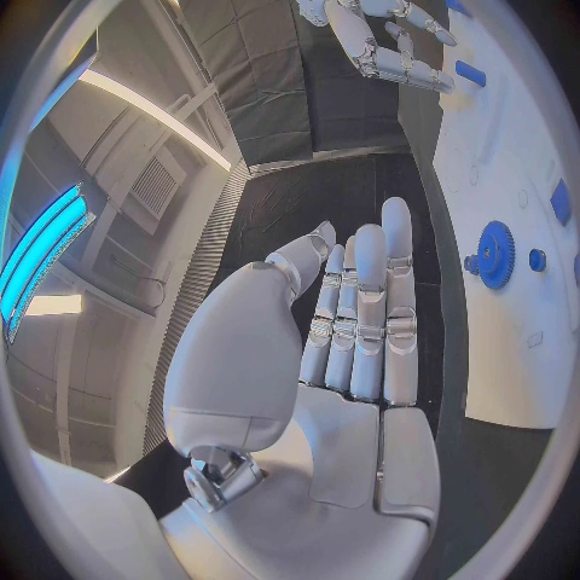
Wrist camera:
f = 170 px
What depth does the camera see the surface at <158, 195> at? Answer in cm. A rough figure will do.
139 cm
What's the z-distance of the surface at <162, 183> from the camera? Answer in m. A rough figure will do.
1.39 m
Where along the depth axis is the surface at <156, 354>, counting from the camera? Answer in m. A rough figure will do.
1.11 m
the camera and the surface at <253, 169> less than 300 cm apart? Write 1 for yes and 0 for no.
1
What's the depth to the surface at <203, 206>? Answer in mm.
1647 mm
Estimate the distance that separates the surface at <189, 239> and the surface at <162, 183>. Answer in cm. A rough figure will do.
72 cm
